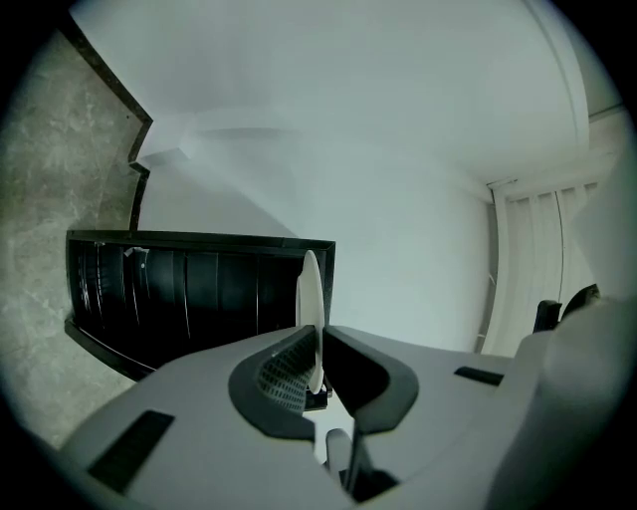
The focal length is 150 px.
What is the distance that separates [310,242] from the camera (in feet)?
1.080

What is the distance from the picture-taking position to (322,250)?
33.8 cm
